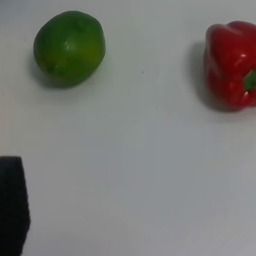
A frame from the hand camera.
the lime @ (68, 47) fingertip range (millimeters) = 349
